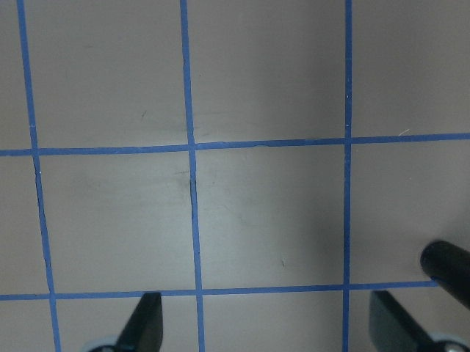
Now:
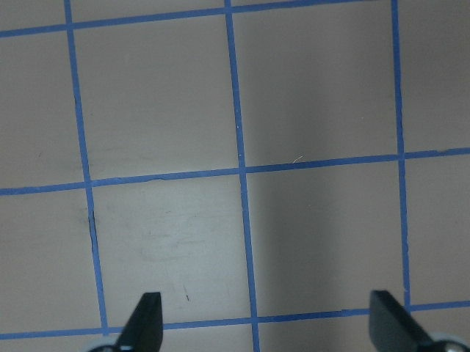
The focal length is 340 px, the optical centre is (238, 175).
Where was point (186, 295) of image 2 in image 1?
[282, 261]
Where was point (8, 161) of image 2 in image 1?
[110, 120]
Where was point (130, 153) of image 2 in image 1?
[236, 118]
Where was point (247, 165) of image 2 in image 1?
[352, 135]
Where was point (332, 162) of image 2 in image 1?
[437, 137]
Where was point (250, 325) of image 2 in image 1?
[341, 291]
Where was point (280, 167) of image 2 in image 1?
[386, 139]
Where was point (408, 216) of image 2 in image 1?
out of view
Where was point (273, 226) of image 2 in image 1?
[373, 198]
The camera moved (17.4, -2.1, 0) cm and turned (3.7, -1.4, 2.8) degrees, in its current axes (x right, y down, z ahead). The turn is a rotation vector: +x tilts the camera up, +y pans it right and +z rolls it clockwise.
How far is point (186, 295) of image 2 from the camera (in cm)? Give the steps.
Same point in image 1: (282, 261)
Lens distortion: small
Without the rotation = (282, 261) rotated by (-3.7, 1.4, -2.8) degrees = (296, 283)
Shift in x = 296 - 186 = 110 px
Pixels from centre = 296 - 238 = 58 px
Depth = (focal length · move right - pixels from centre · move ahead) / shift = (340 · 17.4 - 58 · 0) / 110 = (5916 - 0) / 110 = 5916 / 110 = 53.8 cm
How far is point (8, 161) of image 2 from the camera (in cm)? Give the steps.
Same point in image 1: (110, 120)
Lens distortion: small
Without the rotation = (110, 120) rotated by (-3.7, 1.4, -2.8) degrees = (118, 149)
Shift in x = 118 - 8 = 110 px
Pixels from centre = 118 - 238 = -120 px
Depth = (focal length · move right - pixels from centre · move ahead) / shift = (340 · 17.4 - (-120) · 0) / 110 = (5916 - 0) / 110 = 5916 / 110 = 53.8 cm
